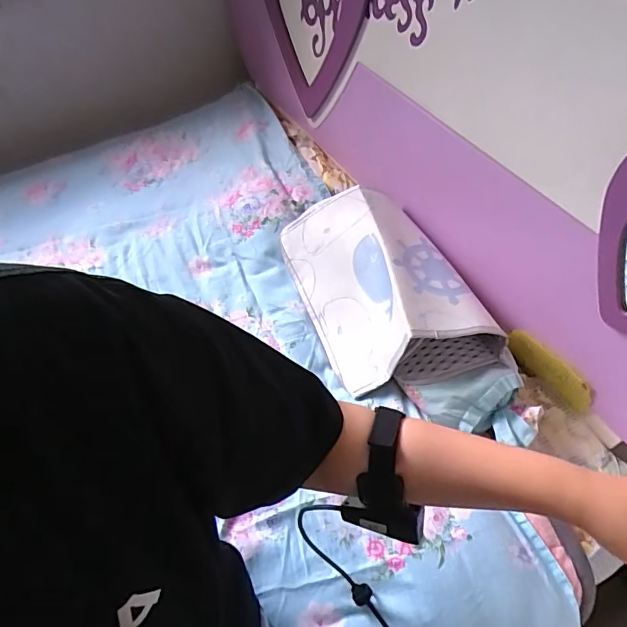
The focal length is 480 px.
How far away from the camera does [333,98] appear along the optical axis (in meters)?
0.951

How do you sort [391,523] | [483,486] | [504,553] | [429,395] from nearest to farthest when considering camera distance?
[483,486] < [391,523] < [504,553] < [429,395]

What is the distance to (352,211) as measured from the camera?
0.768 m

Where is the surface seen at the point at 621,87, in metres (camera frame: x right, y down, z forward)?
(0.511, -0.374, 0.791)

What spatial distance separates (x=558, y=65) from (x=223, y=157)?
670mm

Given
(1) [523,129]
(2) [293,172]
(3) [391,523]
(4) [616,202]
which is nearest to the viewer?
(3) [391,523]

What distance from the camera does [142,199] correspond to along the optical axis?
1.096 meters

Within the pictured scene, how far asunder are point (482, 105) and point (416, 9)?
0.817 ft

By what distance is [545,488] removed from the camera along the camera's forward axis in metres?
0.344

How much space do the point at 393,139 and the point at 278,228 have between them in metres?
0.267

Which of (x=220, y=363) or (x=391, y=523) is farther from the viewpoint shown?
(x=391, y=523)

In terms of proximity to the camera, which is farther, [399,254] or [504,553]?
[399,254]

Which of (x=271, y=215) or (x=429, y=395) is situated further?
(x=271, y=215)

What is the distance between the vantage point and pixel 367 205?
0.757 meters

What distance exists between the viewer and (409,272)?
2.185 ft

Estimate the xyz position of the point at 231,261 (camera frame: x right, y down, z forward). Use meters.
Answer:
(-0.150, -0.094, 0.869)

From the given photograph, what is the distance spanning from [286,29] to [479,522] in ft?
3.191

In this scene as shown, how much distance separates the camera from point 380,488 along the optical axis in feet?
1.279

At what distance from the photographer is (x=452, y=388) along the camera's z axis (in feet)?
2.049

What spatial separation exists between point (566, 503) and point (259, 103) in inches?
45.61

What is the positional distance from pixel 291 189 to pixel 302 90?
0.257m

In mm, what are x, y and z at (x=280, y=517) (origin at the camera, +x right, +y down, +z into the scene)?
(-42, 255, 596)

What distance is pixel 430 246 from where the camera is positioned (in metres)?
0.735
